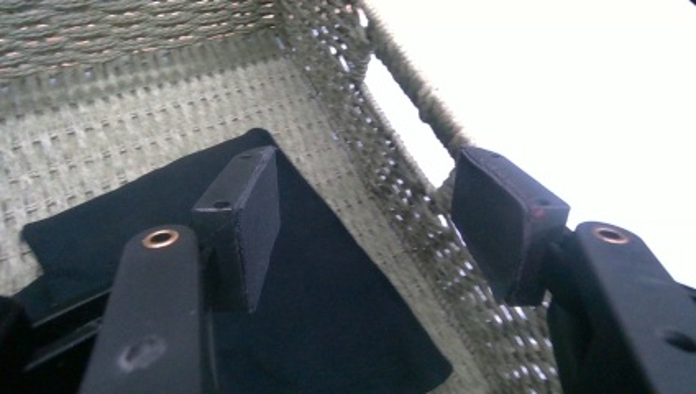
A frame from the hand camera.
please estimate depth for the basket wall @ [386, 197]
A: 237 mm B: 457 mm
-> A
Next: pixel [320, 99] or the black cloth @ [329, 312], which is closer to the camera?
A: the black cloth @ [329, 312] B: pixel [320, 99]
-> A
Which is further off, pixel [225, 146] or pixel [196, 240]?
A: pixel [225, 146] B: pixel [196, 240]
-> A
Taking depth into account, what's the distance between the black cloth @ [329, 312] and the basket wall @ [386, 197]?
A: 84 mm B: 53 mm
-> A
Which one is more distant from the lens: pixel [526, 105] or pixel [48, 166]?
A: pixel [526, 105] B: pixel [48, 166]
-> A
